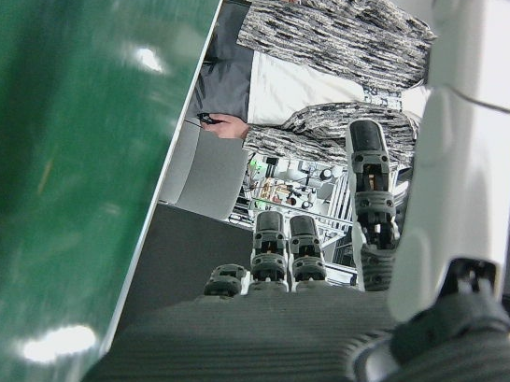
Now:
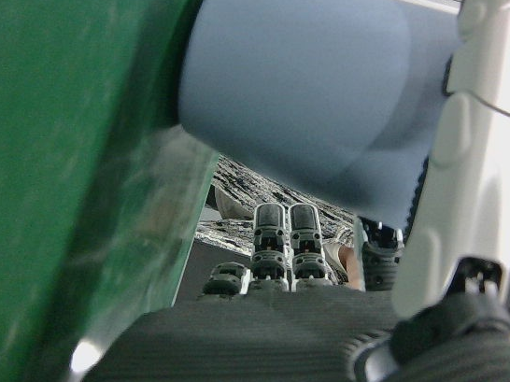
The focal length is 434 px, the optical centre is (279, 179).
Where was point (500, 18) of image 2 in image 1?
moved
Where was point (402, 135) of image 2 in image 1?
moved
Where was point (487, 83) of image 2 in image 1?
moved
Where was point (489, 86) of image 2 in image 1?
moved
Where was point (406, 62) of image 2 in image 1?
moved
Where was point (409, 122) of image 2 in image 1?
moved
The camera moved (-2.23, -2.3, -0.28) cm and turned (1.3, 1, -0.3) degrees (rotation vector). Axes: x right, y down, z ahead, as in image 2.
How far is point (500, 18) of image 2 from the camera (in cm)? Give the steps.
Match in image 1: it moved, so can't triangulate
Estimated depth: about 8.2 cm
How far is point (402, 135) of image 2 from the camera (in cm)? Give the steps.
Match in image 1: it moved, so can't triangulate
Estimated depth: about 12.4 cm
